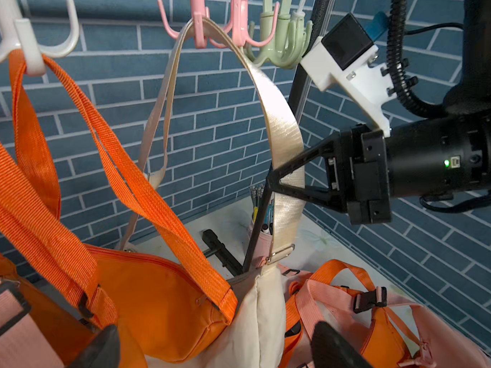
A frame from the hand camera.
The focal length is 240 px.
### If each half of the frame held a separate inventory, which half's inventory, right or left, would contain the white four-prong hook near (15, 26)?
Left

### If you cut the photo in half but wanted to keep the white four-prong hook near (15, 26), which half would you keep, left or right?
Left

